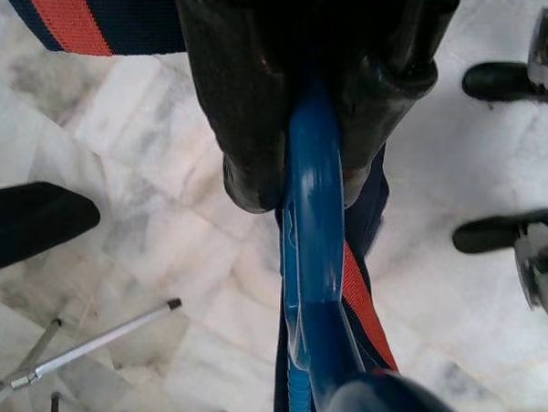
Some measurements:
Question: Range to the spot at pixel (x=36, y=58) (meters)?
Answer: Its depth is about 1.009 m.

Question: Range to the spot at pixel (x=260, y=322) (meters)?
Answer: Its depth is about 0.921 m.

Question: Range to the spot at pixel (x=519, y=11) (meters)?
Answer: Its depth is about 0.647 m.

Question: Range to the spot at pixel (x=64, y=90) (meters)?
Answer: Its depth is about 0.996 m.

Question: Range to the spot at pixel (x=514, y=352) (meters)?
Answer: Its depth is about 0.739 m.

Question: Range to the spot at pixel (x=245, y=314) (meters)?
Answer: Its depth is about 0.930 m.

